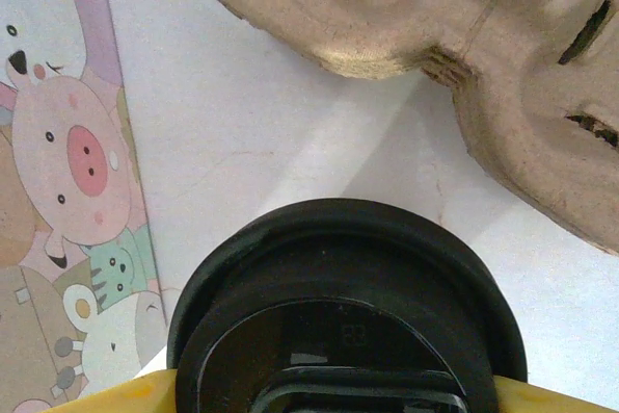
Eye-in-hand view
### Scanning the photo bottom row first and moving up, which gets encountered earlier, the takeout coffee at 343,312 or the brown pulp cup carrier at 540,104?
The takeout coffee.

### To shift a digital zoom from framing the takeout coffee at 343,312 to framing the brown pulp cup carrier at 540,104, which horizontal direction must the view pan in the image, right or left?
Right.

### Would a coin placed midway between the takeout coffee at 343,312 and the brown pulp cup carrier at 540,104 be on the right of the brown pulp cup carrier at 540,104 in the photo?
No.

### If paint floods the photo upward from the bottom, does the brown pulp cup carrier at 540,104 stay clear of it longer than the takeout coffee at 343,312?
Yes.

### Pulled directly away from the camera, would the takeout coffee at 343,312 lead the way ahead of the brown pulp cup carrier at 540,104?
No.

